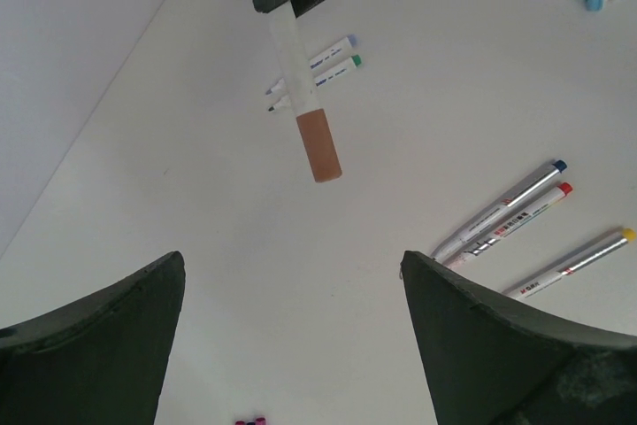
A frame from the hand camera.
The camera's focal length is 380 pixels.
> How far is the white pen at (555, 195) in front of your fingers, counting only the direction they point?
124 mm
> The gripper needs to line up with the white pen at (555, 195); what side-to-side move does that take?
right: 210 mm
